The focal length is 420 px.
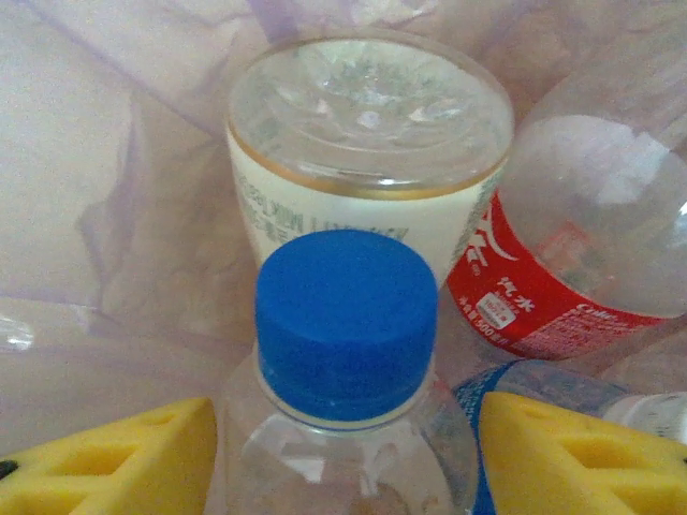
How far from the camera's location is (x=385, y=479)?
7.7 cm

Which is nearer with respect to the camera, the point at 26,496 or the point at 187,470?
the point at 26,496

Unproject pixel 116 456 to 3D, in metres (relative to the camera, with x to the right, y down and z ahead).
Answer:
(-0.037, 0.032, 0.067)

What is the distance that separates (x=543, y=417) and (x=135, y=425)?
73 millimetres

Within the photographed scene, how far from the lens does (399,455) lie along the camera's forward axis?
7.8 cm

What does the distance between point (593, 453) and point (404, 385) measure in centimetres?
3.3

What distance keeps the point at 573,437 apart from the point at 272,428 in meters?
0.052

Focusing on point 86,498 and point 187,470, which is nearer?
point 86,498

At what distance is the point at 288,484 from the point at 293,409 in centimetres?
1.5

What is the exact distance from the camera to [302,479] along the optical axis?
0.250 ft

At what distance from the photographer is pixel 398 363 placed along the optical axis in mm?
67

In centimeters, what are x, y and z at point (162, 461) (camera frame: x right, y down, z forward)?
(-2.9, 3.2, 6.6)

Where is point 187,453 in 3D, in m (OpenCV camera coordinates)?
(-0.029, 0.035, 0.075)

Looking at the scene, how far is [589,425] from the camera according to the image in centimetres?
7.1

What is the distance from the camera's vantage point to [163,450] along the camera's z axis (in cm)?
6.6

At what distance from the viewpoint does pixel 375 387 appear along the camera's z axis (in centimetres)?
6.9

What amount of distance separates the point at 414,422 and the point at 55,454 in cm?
6.0

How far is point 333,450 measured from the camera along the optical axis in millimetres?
75

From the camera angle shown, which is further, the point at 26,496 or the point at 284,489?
the point at 284,489

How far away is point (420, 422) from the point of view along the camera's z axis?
81 millimetres
